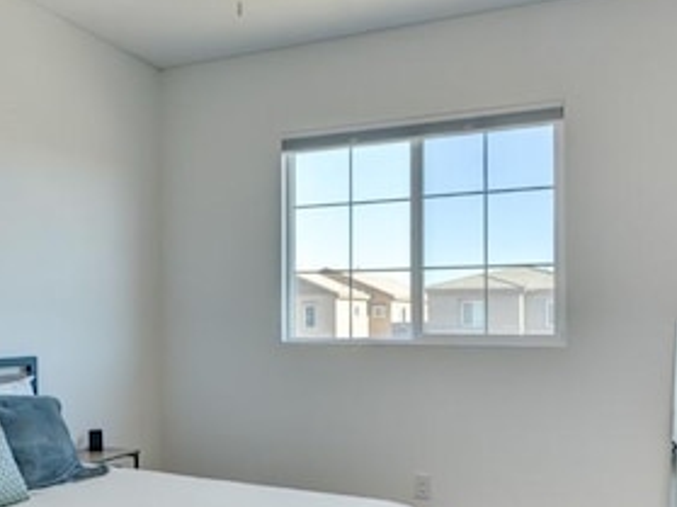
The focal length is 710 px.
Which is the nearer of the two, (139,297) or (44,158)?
(44,158)

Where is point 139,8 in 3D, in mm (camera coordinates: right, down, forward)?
(-1076, -1298, 3836)

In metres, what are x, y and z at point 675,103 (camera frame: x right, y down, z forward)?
(1.59, -0.70, 3.66)

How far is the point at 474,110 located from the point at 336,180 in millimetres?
892

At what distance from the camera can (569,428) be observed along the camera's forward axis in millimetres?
3687

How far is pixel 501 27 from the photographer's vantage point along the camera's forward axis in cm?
397

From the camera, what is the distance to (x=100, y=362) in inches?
161

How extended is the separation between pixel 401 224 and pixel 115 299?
1.78 metres

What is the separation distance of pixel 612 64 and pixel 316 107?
159 cm

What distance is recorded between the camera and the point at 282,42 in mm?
4352

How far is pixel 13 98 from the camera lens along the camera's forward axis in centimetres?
359

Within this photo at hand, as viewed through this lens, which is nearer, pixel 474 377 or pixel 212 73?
pixel 474 377

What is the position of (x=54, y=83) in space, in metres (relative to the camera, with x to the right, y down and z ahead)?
(-1.57, -0.93, 3.87)

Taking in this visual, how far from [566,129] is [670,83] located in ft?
1.62

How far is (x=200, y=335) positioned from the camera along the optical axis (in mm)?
4508

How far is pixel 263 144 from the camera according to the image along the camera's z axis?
446 cm

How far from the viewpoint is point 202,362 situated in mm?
4484

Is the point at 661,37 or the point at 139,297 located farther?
the point at 139,297

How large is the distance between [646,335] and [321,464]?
1.87 meters

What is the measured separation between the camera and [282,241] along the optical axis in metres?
4.38

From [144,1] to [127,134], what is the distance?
942 mm
